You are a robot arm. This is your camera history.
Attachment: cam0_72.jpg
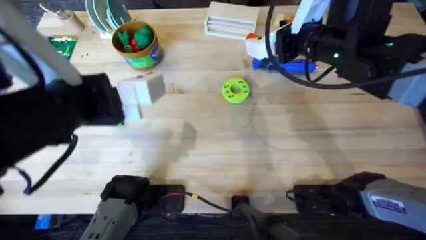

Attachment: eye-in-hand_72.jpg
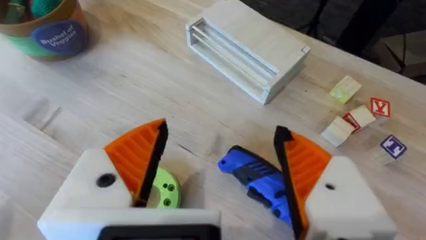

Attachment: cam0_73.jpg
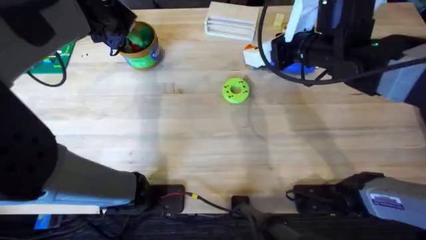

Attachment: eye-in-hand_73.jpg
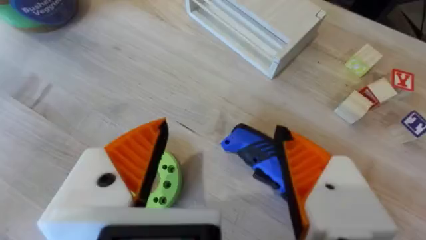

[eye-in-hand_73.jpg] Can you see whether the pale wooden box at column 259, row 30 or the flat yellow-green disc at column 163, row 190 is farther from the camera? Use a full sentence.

Between the pale wooden box at column 259, row 30 and the flat yellow-green disc at column 163, row 190, the one lying at greater depth is the pale wooden box.

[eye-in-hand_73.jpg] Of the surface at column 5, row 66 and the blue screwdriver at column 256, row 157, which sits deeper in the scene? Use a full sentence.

Of the surface at column 5, row 66 and the blue screwdriver at column 256, row 157, the camera is farther from the surface at column 5, row 66.

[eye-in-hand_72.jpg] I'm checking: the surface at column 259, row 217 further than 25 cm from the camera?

Yes

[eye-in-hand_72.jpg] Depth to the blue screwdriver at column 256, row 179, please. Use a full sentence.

The picture puts the blue screwdriver at column 256, row 179 at a depth of 31.9 cm.

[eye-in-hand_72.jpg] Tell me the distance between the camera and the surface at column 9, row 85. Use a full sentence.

From the look of it, the surface at column 9, row 85 is 41.5 cm from the camera.

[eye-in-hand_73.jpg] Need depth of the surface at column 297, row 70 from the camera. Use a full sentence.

The distance between the lens and the surface at column 297, row 70 is 37.5 cm.

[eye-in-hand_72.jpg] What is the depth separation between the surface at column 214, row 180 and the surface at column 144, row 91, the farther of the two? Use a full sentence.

From the viewpoint, the surface at column 144, row 91 is farther than the surface at column 214, row 180 by approximately 6.3 cm.

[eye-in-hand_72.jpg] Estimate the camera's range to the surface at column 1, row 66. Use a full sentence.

The distance between the camera and the surface at column 1, row 66 comes out to 43.3 cm.

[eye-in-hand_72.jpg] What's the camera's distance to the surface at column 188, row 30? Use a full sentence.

The camera is separated from the surface at column 188, row 30 by 41.8 cm.

